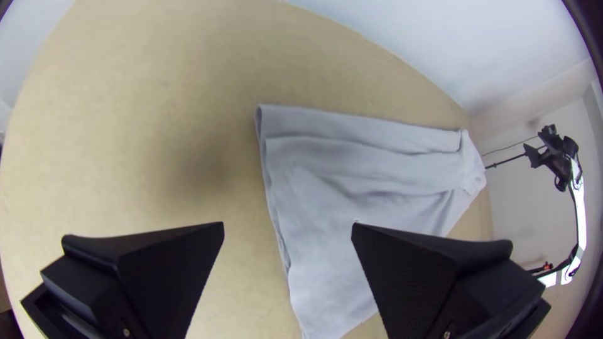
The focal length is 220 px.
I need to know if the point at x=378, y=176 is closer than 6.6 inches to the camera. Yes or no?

No.

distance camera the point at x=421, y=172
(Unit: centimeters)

About 29.9 centimeters.

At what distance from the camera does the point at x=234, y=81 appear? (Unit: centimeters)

About 18.5 centimeters.

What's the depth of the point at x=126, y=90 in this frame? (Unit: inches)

About 5.3 inches.

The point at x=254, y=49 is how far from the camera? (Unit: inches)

About 8.1 inches.

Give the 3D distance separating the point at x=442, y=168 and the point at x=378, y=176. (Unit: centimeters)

About 22.2 centimeters.

